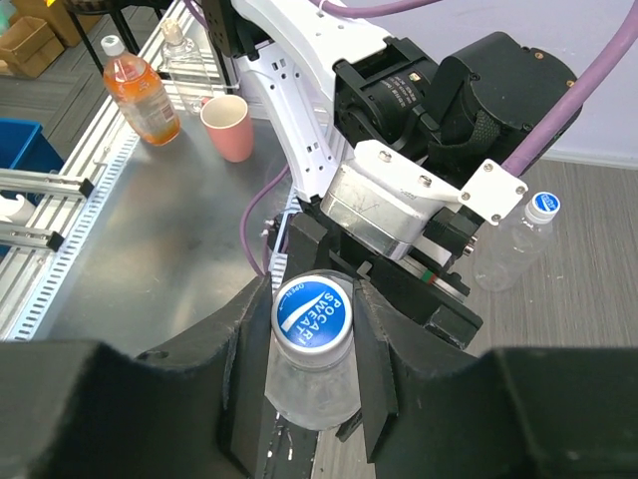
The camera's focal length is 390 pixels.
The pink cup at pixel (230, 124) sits 71.7cm from the camera.
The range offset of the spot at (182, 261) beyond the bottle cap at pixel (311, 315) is 52.9cm.
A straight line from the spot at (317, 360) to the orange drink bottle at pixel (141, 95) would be 68.9cm long.
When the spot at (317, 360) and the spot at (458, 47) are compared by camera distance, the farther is the spot at (458, 47).
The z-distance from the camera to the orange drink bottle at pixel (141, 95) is 67.2cm.
